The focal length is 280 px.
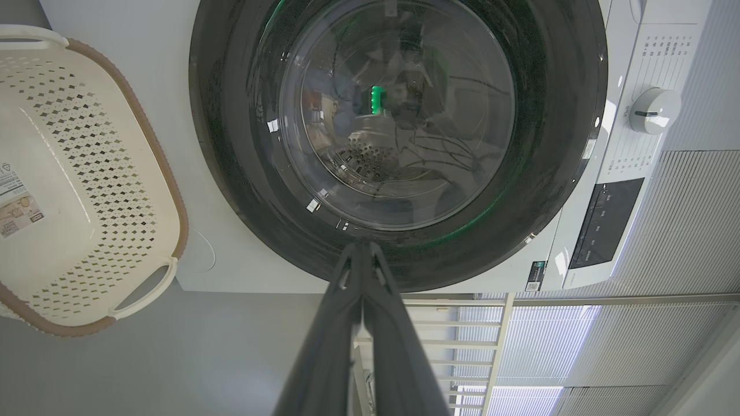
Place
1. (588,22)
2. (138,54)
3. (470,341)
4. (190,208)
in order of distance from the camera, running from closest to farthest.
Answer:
(588,22)
(138,54)
(190,208)
(470,341)

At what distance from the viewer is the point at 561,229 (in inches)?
14.60

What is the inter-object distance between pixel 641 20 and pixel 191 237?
2.086 feet

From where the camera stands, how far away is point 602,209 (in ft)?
1.15

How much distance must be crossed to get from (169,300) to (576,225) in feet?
2.21

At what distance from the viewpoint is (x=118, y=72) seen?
12.09 inches

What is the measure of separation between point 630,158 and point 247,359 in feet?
3.04

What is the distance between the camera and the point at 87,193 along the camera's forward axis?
375 mm

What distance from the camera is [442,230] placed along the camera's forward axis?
37.2 cm

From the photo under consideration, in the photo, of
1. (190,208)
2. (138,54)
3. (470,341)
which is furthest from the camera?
(470,341)

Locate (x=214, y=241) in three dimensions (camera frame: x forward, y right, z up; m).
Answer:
(0.456, -0.250, -0.063)

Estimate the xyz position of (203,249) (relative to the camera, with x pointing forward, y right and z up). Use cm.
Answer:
(46.8, -27.6, -7.8)

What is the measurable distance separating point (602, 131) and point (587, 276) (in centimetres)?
22.1

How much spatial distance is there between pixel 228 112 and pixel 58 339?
361 millimetres

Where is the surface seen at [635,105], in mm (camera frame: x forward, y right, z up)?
(290, 288, 105)

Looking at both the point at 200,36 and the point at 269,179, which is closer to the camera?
the point at 200,36

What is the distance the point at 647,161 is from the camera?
0.31 meters

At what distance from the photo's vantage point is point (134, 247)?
379 millimetres

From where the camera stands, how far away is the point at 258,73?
0.30 m

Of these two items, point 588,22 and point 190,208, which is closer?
point 588,22

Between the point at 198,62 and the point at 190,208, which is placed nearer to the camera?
the point at 198,62

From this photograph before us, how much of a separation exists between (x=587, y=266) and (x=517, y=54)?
31.6 centimetres

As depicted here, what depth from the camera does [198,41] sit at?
281mm
